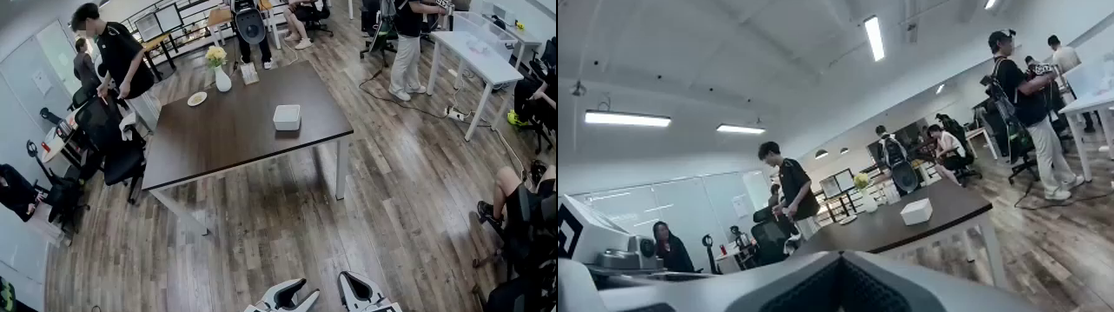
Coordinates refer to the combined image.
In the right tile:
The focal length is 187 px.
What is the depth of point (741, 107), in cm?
407.5
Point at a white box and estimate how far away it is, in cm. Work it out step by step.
Pixel: (918, 213)
Edge pixels: (902, 217), (931, 208)
Apparent size = √((931 − 902)² + (217 − 208)²) = 30 px
Real size ≈ 14.4 cm
Distance = focal length × real size / apparent size = 187 × 14.4 / 30 = 89.8 cm
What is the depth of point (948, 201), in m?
0.914
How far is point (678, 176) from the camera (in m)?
3.020
